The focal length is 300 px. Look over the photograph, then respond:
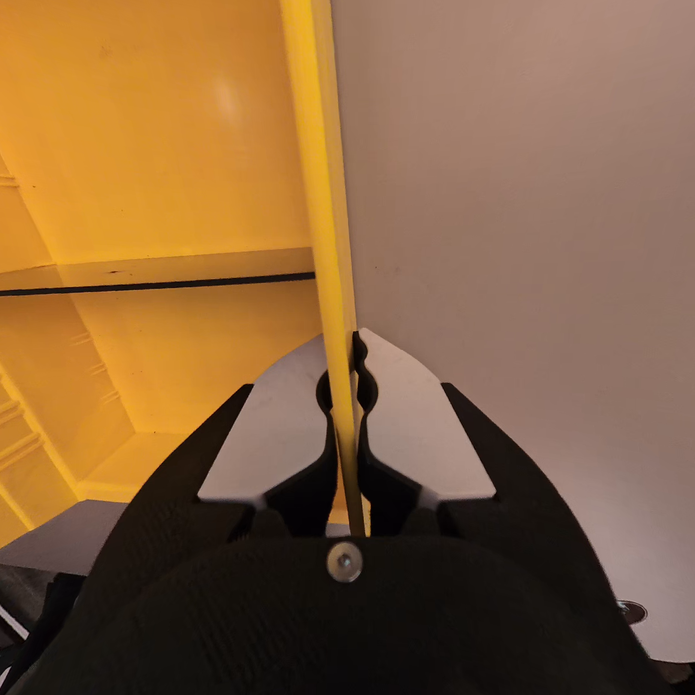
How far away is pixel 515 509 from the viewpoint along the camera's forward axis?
0.061 metres

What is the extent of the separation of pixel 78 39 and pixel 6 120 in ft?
0.198

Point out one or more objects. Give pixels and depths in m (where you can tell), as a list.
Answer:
- yellow plastic bin [320, 155]: 0.068 m
- round metal fitting [632, 613]

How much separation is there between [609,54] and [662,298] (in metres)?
0.105

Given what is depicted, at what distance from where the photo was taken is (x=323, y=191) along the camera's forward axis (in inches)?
2.78

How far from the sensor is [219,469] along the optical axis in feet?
0.228

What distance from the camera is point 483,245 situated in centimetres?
14.6

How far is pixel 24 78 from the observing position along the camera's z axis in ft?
0.484

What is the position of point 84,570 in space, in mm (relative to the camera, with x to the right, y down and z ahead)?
(-321, 270, 366)

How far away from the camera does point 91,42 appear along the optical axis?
13.8 centimetres

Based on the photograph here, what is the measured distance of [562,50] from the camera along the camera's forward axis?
11.5cm

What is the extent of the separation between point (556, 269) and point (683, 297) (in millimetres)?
59

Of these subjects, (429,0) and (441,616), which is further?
(429,0)

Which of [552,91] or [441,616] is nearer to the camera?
[441,616]

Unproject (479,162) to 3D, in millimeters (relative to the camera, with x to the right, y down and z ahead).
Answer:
(58, -81, 133)

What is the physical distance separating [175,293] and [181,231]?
37 mm

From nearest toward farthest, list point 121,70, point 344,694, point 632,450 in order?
point 344,694
point 121,70
point 632,450

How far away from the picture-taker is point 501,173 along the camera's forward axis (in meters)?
0.133
